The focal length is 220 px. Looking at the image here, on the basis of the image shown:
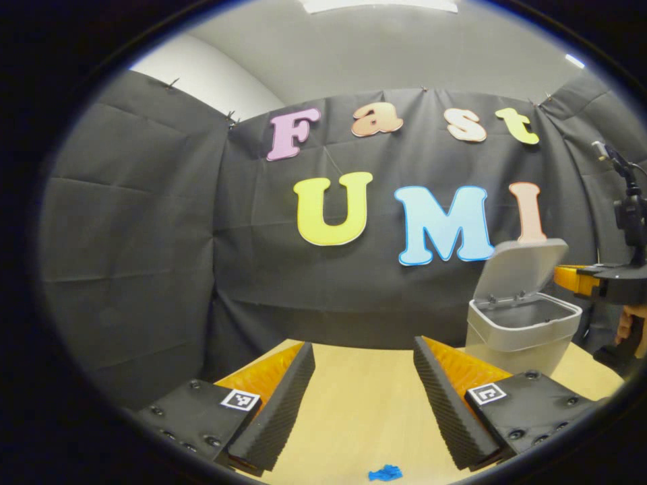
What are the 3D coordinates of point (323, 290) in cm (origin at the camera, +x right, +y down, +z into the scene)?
(-0.2, 22.4, 86.6)

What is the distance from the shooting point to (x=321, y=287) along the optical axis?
34.34 inches

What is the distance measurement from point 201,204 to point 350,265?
0.922 m

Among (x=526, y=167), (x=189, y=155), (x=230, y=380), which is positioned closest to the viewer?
(x=230, y=380)

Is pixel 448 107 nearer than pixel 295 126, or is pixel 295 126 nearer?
pixel 448 107

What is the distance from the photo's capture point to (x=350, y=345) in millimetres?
814

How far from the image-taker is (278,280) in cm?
94.5

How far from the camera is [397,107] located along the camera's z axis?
827 millimetres

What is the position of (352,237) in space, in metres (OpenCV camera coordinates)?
(0.113, -0.023, 0.846)

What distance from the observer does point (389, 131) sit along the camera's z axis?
2.720 feet

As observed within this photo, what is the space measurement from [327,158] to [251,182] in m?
0.427

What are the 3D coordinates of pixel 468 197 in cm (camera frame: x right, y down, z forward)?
(55.3, -20.9, 67.9)

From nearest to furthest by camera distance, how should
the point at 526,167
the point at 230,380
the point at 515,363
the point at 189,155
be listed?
the point at 230,380 → the point at 515,363 → the point at 526,167 → the point at 189,155

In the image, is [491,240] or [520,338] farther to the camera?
[491,240]

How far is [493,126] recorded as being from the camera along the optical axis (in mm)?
610

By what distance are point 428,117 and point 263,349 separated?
153.1 centimetres

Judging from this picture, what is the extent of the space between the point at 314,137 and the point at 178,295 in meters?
1.113

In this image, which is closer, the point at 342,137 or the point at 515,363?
the point at 515,363

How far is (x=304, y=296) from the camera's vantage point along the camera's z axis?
89.6 cm

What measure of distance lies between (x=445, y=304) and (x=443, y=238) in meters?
0.295

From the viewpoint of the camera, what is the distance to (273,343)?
940 millimetres

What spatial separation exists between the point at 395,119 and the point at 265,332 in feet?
4.309

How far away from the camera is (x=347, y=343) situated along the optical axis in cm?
81.9
